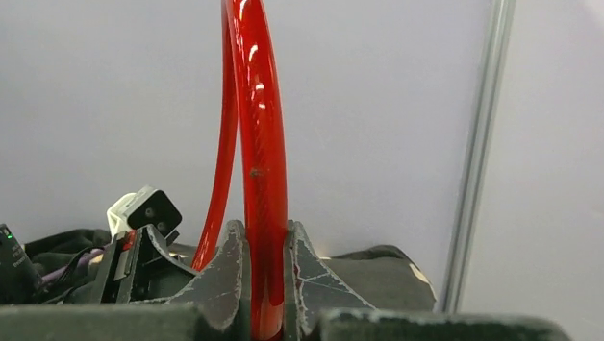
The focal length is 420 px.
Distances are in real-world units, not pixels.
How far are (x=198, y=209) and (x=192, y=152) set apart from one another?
9.3cm

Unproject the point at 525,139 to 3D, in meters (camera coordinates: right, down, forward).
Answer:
(0.389, -0.053, 0.751)

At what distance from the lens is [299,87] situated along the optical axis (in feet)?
2.28

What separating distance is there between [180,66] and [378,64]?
0.34 meters

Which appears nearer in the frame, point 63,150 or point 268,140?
point 268,140

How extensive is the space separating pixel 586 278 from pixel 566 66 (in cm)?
33.1

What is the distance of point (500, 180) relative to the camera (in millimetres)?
791

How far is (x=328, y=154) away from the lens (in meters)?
0.73

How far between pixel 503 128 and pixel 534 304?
1.033 ft

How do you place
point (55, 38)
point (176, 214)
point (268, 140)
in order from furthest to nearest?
point (55, 38) > point (176, 214) > point (268, 140)

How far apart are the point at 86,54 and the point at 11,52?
9.3cm

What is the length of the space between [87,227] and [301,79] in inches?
16.10

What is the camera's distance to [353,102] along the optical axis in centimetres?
73.5

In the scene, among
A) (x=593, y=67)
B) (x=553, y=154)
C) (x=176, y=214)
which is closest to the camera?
(x=176, y=214)

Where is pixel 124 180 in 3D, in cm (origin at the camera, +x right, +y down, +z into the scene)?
(-26.8, 1.4, 60.9)

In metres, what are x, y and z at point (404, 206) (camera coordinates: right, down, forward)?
(0.194, 0.068, 0.806)

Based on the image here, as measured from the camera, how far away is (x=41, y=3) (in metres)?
0.54

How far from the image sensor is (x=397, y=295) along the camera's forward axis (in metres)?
0.63

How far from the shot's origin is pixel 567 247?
2.205ft

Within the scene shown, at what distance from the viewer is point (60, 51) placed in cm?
55.5

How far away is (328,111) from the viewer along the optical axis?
28.38 inches

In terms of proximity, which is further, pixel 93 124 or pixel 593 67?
pixel 593 67

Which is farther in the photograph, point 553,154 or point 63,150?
point 553,154
